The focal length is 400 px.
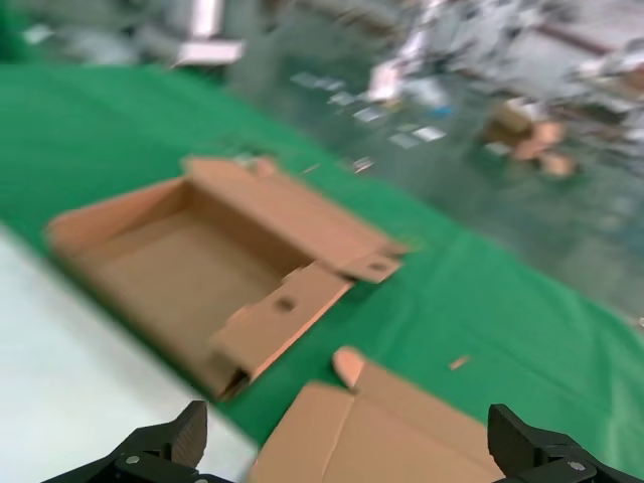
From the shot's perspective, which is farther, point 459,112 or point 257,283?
point 459,112

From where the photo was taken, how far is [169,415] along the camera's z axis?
310 mm

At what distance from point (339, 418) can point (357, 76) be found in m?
4.233

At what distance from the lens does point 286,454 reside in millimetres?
289

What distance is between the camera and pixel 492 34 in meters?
4.555

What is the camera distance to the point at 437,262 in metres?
0.634

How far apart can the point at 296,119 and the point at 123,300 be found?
2.675 metres

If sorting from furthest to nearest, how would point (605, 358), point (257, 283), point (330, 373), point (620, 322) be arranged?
point (620, 322) → point (605, 358) → point (257, 283) → point (330, 373)

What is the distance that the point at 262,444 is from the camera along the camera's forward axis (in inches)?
12.70

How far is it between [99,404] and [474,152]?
3567 mm

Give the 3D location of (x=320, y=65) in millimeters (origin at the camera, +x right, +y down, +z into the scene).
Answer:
(-38, -1832, 4037)

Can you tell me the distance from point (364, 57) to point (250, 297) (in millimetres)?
4951

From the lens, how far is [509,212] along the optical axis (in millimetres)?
2690

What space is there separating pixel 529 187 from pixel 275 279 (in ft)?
10.472

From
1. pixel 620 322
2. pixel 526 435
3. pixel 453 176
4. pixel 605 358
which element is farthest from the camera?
pixel 453 176

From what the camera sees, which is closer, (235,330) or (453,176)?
(235,330)

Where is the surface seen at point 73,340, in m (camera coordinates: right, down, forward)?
(-0.214, 0.083, 0.334)

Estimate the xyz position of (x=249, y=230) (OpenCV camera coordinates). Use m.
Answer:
(-0.094, -0.016, 0.494)

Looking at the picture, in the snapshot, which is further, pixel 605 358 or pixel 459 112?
pixel 459 112

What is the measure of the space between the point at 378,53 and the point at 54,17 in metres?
3.446

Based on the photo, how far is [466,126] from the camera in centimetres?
388.4

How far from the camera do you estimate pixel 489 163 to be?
3.322 meters

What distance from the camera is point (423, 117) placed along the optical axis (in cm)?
372.1
